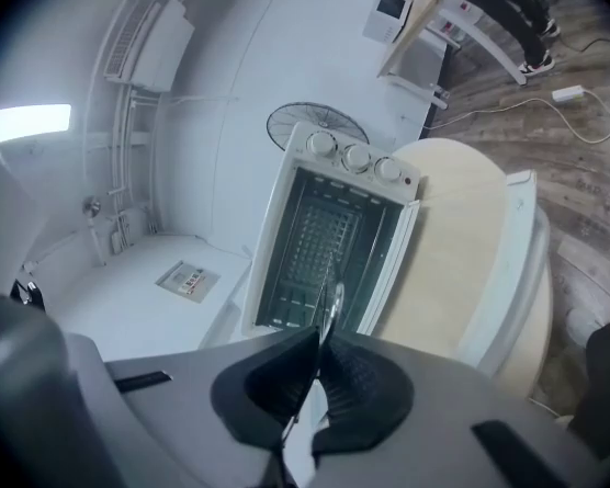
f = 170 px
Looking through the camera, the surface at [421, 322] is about 0.20 meters away.
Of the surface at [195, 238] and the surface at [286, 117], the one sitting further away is the surface at [195, 238].
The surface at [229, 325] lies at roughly 1.42 meters from the camera.
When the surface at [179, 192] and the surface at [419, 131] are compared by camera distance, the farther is the surface at [179, 192].
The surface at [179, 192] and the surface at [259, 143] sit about 1.27 meters from each other.
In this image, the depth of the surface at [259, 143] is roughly 1.57 meters.
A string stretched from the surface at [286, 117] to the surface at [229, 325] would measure 1.83 meters.
